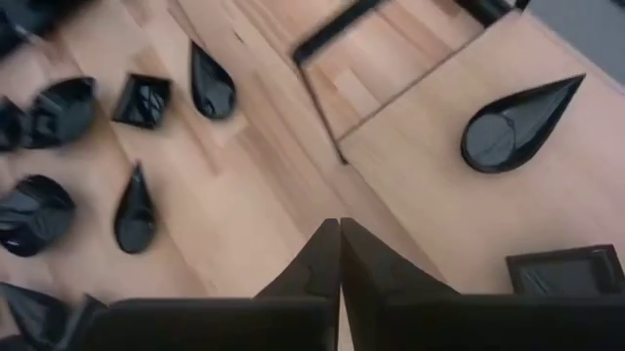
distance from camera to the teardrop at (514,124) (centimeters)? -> 23.5
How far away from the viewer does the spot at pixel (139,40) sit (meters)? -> 0.398
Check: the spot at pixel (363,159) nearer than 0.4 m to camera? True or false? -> True.
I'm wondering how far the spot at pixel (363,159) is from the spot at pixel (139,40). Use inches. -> 13.1
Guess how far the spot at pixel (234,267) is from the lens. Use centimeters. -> 31.1
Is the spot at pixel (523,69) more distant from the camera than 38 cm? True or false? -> False.
